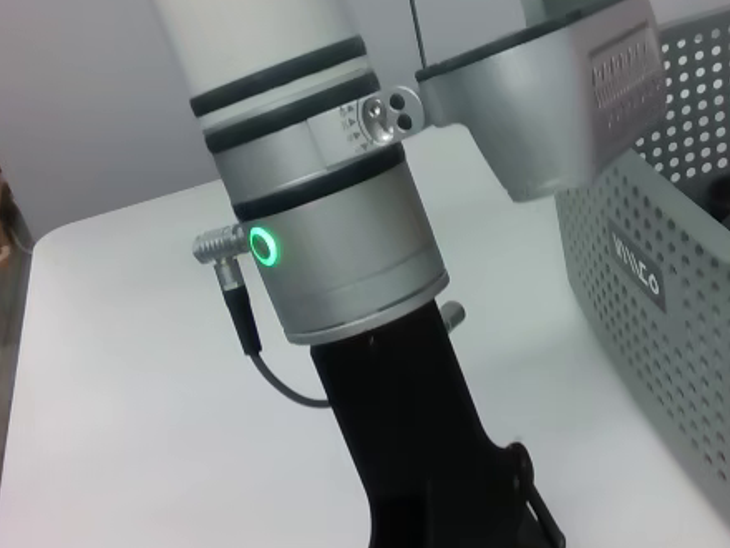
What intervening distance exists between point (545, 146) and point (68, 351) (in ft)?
1.479

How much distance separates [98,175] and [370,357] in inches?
25.89

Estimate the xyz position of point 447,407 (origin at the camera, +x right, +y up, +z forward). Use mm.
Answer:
(27, -43, 325)

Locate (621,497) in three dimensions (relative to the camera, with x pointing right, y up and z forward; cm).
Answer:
(11.5, -10.0, 45.5)

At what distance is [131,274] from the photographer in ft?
2.406

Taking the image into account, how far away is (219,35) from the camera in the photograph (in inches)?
11.76

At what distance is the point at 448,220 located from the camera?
698 millimetres

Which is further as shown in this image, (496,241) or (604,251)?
(496,241)

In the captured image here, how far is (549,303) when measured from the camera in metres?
0.588

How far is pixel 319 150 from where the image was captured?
0.306 m

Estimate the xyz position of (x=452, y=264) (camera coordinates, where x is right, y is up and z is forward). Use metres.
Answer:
(0.056, 0.006, 0.648)

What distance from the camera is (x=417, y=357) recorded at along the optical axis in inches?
12.54

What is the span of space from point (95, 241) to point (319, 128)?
525mm

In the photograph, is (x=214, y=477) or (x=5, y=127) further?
(x=5, y=127)

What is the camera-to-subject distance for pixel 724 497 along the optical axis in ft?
1.371

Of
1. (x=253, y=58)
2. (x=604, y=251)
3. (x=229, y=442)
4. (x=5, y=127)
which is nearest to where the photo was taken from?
(x=253, y=58)

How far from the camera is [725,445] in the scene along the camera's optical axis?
1.303 feet

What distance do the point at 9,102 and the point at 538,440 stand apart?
1.931ft

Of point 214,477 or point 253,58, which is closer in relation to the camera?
point 253,58

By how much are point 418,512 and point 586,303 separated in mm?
251

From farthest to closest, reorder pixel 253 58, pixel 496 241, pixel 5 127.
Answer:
pixel 5 127
pixel 496 241
pixel 253 58

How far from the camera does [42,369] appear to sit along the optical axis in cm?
65.6

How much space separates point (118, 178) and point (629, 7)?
0.680 m
